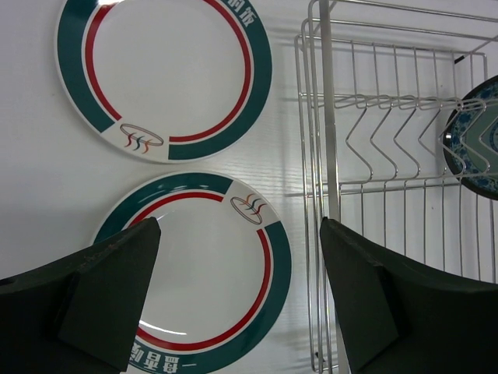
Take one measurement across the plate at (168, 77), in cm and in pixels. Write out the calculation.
Actual span ≈ 19.5 cm
Edges: (62, 81), (270, 81)
Apparent span = 270 - 62 = 208 px
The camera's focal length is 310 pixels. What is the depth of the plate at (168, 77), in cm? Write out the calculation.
Distance from the camera = focal length × actual span / apparent span = 310 × 19.5 / 208 = 29.1 cm
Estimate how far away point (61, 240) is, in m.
0.28
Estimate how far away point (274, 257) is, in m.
0.33
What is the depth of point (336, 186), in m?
0.24
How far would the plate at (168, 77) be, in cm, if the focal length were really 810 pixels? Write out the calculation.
Distance from the camera = focal length × actual span / apparent span = 810 × 19.5 / 208 = 75.9 cm
